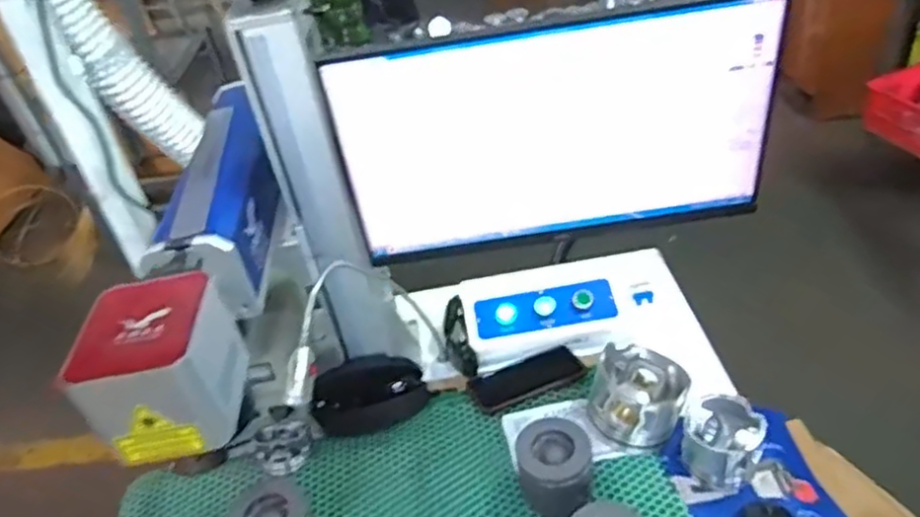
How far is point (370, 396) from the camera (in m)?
0.956
